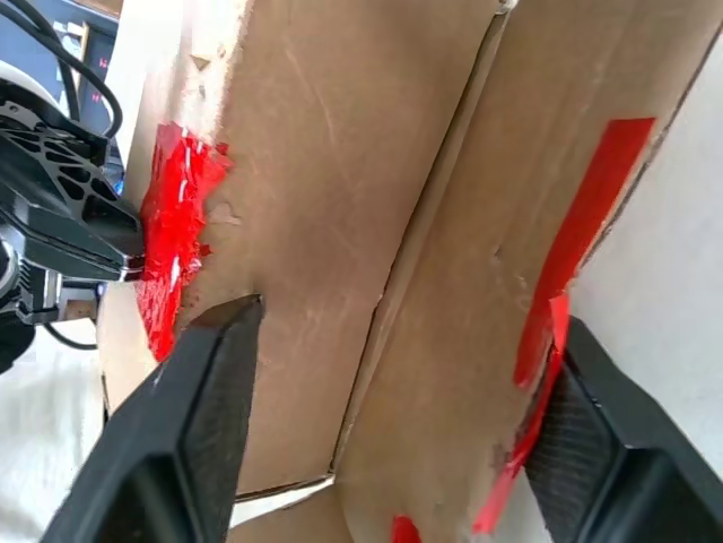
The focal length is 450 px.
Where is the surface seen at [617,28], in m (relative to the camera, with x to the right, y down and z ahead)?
(0.040, -0.037, 0.066)

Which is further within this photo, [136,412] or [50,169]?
[50,169]

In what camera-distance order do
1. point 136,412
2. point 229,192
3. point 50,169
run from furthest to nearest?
point 50,169, point 229,192, point 136,412

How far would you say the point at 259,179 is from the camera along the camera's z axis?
3.52 inches

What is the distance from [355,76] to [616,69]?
0.047 meters

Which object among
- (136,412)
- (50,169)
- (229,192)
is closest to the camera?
(136,412)

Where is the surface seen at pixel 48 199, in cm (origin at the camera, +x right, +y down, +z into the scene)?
(-7.9, -1.9, 11.7)

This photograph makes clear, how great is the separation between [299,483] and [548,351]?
0.101 m

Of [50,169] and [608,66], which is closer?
[608,66]

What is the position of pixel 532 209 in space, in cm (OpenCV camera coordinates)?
(3.1, -1.1, 7.6)

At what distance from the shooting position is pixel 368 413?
0.127 meters

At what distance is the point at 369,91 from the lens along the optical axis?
9.4 cm

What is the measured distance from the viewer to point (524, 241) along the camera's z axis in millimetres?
76

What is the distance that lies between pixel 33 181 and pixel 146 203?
2.9 centimetres

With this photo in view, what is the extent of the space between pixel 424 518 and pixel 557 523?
0.034 metres

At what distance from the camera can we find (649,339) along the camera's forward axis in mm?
90

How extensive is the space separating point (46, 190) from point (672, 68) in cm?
13.8

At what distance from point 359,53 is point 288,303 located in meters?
0.057

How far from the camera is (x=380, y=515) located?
119 mm

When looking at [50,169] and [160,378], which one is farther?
[50,169]

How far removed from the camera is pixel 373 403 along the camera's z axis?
0.126 meters

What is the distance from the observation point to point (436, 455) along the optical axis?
3.63 inches

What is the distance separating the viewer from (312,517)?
0.439ft
